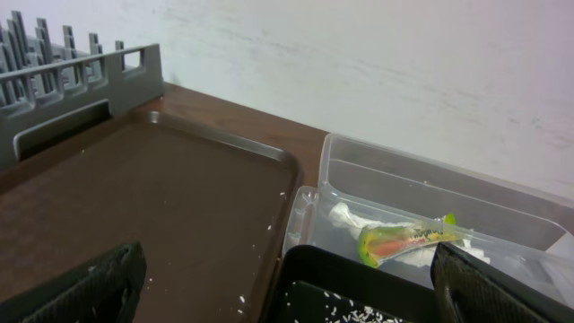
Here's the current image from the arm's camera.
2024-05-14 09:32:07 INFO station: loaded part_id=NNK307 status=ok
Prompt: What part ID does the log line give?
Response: NNK307

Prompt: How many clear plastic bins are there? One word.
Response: One

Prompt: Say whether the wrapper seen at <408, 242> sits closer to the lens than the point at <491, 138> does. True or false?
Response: True.

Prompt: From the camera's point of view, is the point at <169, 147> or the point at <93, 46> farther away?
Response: point at <93, 46>

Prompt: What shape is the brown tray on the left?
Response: rectangular with rounded corners

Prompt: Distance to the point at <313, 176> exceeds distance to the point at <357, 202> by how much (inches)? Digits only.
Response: 5.6

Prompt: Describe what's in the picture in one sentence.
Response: A dark brown tray, a grey slotted rack, a clear plastic bin with a colourful item inside and a black container sit on a brown surface by a white wall.

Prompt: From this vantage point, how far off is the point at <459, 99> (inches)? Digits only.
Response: 20.9

